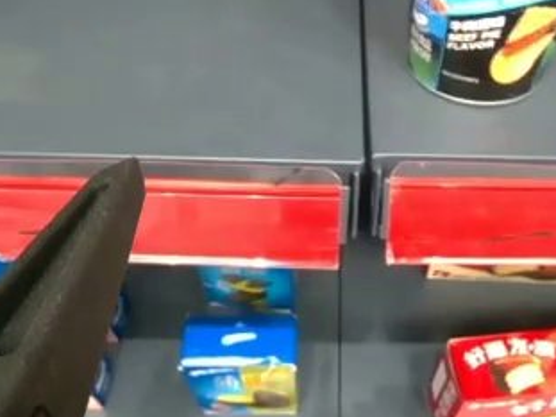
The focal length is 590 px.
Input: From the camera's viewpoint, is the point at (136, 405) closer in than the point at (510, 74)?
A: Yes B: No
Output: B
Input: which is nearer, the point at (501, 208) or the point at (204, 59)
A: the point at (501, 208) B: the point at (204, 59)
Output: A
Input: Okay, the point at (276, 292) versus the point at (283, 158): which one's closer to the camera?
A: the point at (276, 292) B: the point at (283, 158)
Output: B
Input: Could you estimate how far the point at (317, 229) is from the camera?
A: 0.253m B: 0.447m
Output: A
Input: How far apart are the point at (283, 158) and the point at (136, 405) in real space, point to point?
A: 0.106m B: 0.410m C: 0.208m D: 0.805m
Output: B
